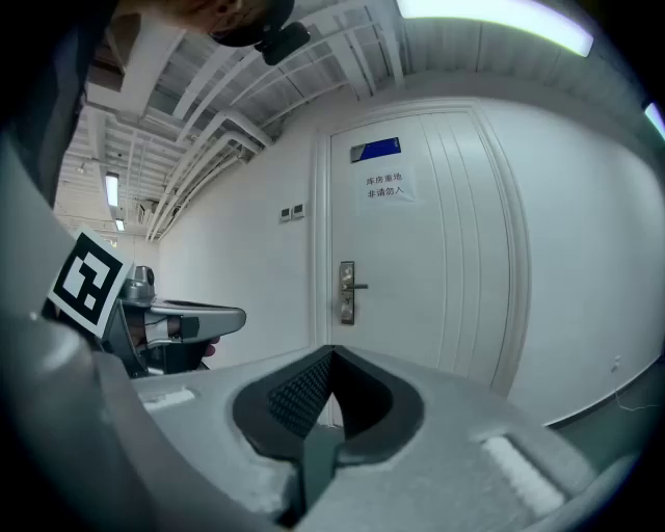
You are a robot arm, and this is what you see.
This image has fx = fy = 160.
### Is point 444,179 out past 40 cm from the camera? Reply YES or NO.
YES

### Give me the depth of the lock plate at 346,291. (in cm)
78.8 cm

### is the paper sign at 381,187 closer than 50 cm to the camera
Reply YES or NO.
NO

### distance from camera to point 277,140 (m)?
1.080 m

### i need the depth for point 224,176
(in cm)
141.8 cm

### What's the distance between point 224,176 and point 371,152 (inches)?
63.7 in

